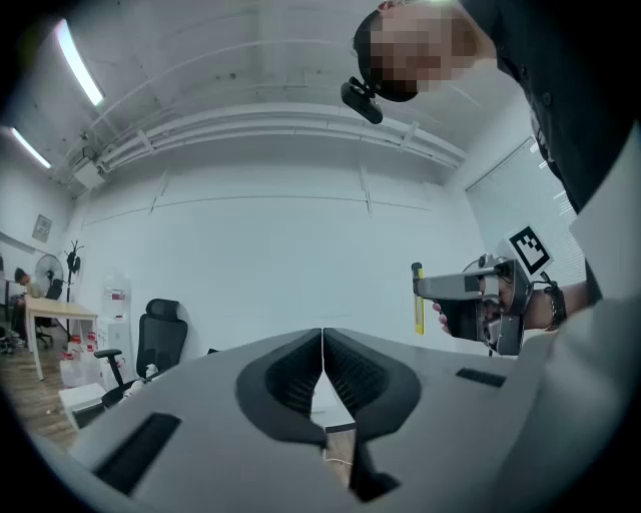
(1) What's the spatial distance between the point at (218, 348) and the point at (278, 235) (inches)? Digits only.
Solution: 41.2
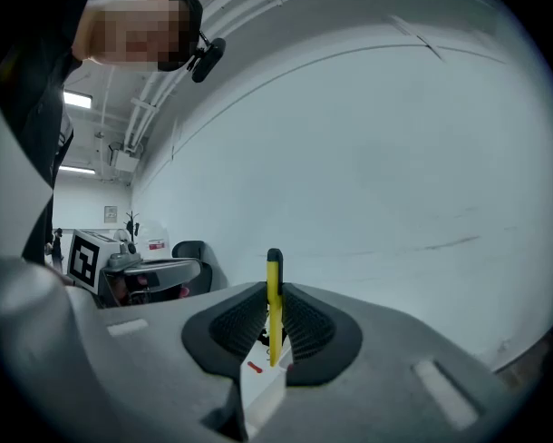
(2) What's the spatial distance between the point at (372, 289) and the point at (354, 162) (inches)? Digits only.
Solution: 19.5
